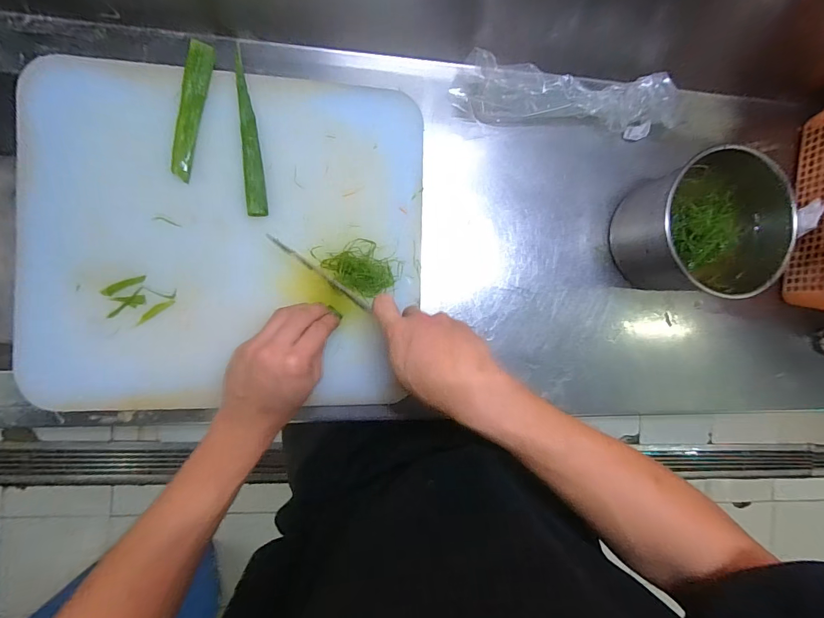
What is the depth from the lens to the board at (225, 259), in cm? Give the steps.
Edges: (15, 231), (420, 231)
True size across the view ≈ 41.9 cm
Size in the image = 420 - 15 = 405 px
Focal length ≈ 380 px
Distance = focal length * true size / size in the image = 380 * 41.9 / 405 = 39.3 cm
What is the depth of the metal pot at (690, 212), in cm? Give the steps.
Edges: (609, 223), (797, 223)
True size across the view ≈ 22.3 cm
Size in the image = 797 - 609 = 188 px
Distance = focal length * true size / size in the image = 380 * 22.3 / 188 = 45.1 cm
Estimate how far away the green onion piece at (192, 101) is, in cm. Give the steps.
Edges: (204, 42), (176, 176)
True size across the view ≈ 13.8 cm
Size in the image = sqrt((204 - 176)^2 + (176 - 42)^2) = 137 px
Distance = focal length * true size / size in the image = 380 * 13.8 / 137 = 38.3 cm
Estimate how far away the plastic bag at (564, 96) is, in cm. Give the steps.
Edges: (452, 83), (677, 113)
True size across the view ≈ 27.1 cm
Size in the image = sqrt((677 - 452)^2 + (113 - 83)^2) = 227 px
Distance = focal length * true size / size in the image = 380 * 27.1 / 227 = 45.4 cm
